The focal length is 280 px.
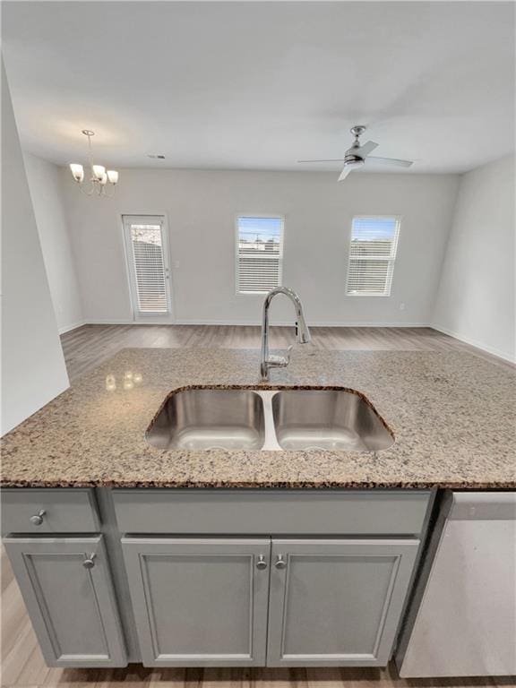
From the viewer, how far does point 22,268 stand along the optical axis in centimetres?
189

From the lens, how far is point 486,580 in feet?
2.51

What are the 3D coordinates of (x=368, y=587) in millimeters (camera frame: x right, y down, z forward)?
(318, 698, 792)

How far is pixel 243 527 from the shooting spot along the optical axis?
713mm

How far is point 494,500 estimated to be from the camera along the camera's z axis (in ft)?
2.19

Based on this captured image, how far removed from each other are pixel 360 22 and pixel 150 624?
128 inches

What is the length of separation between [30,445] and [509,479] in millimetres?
1200

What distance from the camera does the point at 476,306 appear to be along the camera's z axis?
4844mm

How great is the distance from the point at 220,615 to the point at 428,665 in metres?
0.71

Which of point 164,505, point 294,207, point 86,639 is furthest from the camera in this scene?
point 294,207

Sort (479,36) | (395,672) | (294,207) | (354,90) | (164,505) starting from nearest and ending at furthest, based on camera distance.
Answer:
(164,505) < (395,672) < (479,36) < (354,90) < (294,207)

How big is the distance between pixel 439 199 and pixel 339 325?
3.03 metres

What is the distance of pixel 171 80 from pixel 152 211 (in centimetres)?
310

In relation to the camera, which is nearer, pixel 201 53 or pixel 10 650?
pixel 10 650

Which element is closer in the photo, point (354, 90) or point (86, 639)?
point (86, 639)

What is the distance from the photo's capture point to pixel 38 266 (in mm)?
2004

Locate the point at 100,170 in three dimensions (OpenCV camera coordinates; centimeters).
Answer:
(-219, -241, 384)

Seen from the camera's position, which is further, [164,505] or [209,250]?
[209,250]

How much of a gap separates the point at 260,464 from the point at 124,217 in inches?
235

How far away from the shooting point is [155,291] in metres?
5.71

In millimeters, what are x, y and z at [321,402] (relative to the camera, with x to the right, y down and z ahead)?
(266, 247, 1162)

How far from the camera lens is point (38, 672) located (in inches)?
39.1

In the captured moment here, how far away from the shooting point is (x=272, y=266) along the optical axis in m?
5.61
